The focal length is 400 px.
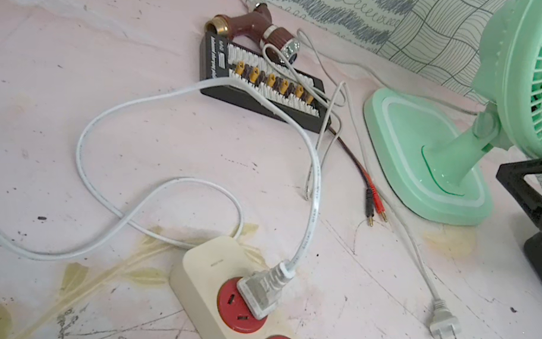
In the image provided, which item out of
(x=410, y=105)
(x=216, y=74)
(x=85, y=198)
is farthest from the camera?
(x=410, y=105)

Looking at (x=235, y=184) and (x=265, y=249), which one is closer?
(x=265, y=249)

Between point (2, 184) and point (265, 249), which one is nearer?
point (2, 184)

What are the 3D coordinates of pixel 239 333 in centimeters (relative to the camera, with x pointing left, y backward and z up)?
(2.0, -25.2, -10.0)

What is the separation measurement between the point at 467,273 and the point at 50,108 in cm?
44.5

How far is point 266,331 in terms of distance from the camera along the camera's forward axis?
0.856 ft

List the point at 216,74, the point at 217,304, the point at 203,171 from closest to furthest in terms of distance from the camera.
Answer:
the point at 217,304, the point at 203,171, the point at 216,74

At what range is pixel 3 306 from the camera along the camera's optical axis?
233mm

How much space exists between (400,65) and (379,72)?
118mm

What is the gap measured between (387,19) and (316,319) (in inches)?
19.31

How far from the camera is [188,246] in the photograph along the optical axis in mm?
302

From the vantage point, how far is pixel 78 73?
0.353 meters

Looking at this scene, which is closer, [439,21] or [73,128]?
[73,128]

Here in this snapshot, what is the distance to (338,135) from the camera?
46.6 centimetres

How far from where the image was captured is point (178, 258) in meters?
0.297

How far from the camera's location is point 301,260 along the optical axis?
0.347 meters

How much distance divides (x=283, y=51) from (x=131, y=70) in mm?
164

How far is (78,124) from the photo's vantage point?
0.325 meters

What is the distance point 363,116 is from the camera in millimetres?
530

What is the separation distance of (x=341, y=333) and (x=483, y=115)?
0.292 meters

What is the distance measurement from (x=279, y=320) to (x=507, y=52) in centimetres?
29.2

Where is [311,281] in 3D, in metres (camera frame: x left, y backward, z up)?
(-0.036, -0.338, -0.092)

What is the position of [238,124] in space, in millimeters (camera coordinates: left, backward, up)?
(29, -409, 38)
